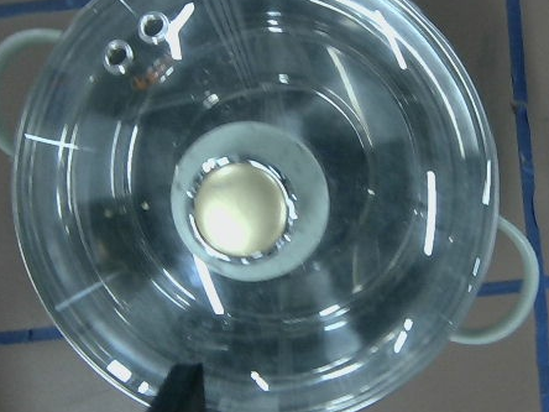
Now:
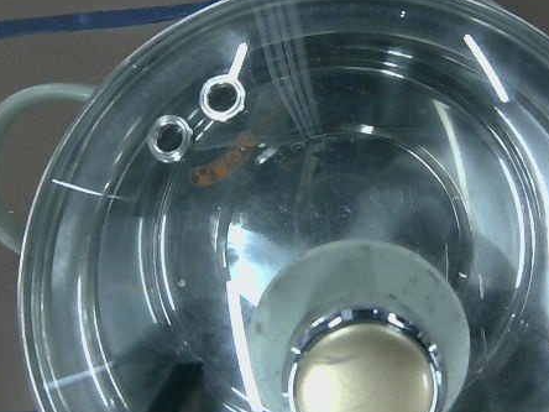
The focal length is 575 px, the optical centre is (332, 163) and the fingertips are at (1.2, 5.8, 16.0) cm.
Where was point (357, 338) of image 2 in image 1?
[235, 172]
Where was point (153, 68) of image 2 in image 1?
[109, 12]
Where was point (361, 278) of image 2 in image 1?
[247, 144]
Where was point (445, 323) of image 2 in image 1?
[310, 181]
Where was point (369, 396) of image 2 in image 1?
[241, 211]
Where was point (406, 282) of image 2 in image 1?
[280, 151]
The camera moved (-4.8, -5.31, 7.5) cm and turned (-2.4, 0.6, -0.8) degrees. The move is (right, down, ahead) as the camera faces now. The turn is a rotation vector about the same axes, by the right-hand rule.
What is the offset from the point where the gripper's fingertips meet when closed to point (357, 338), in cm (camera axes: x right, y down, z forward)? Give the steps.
Same point in image 1: (235, 172)
Lens distortion: small
Without the rotation = (235, 172) rotated by (2.4, -0.6, 0.8) degrees = (229, 147)
Parallax in y = 147 − 338 = -191 px
Pixels from centre = 147 − 163 = -16 px
Depth = (focal length × move down − pixels from centre × move ahead) ÷ parallax = (575 × (-5.31) − (-16) × 7.5) ÷ (-191) = (-3053.25 − (-120)) ÷ (-191) = -2933.25 ÷ (-191) = 15.4 cm
Right of the camera = (x − centre x) × depth ÷ focal length = (357 − 332) × 15.4 ÷ 575 = 0.7 cm
Down from the camera = (y − centre y) × depth ÷ focal length = (338 − 163) × 15.4 ÷ 575 = 4.7 cm
Offset = (right, down, depth) − fingertips = (0.7, 4.7, 15.4) − (1.2, 5.8, 16.0) = (-0.5, -1.1, -0.6) cm
Would closing now pinch that exact spot? maybe
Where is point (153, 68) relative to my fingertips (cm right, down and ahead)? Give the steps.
Same point in image 1: (109, 12)
Lens distortion: small
Without the rotation = (109, 12) rotated by (2.4, -0.6, 0.8) degrees = (102, -18)
Parallax in y = -18 − 68 = -86 px
Pixels from centre = -18 − 163 = -181 px
Depth = (focal length × move down − pixels from centre × move ahead) ÷ parallax = (575 × (-5.31) − (-181) × 7.5) ÷ (-86) = (-3053.25 − (-1357.5)) ÷ (-86) = -1695.75 ÷ (-86) = 19.7 cm
Right of the camera = (x − centre x) × depth ÷ focal length = (153 − 332) × 19.7 ÷ 575 = -6.1 cm
Down from the camera = (y − centre y) × depth ÷ focal length = (68 − 163) × 19.7 ÷ 575 = -3.3 cm
Offset = (right, down, depth) − fingertips = (-6.1, -3.3, 19.7) − (1.2, 5.8, 16.0) = (-7.3, -9.1, 3.7) cm
Would closing now pinch that exact spot? no
